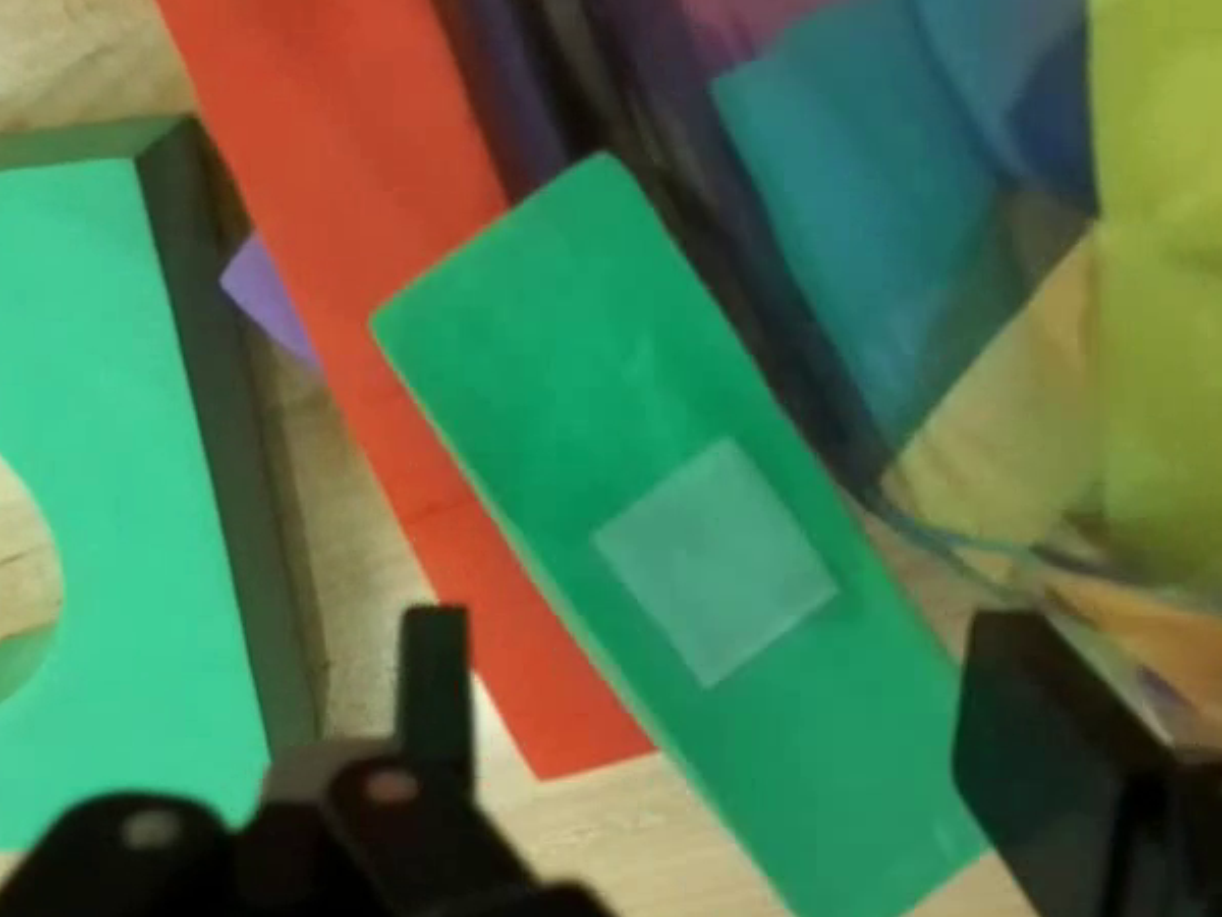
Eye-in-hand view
- Can you estimate how wide the green triangle actually is? [m] Tell me briefly.
- Around 0.036 m across.
- Can you tell how far the green arch is from the camera? [m] Tell me briefly.
- That's 0.294 m.
- what length is the green triangle
[m] Tell me briefly.
- Looks like 0.101 m.
- Farther one, the red block or the green triangle? Tell me briefly.
- The red block, I'd say.
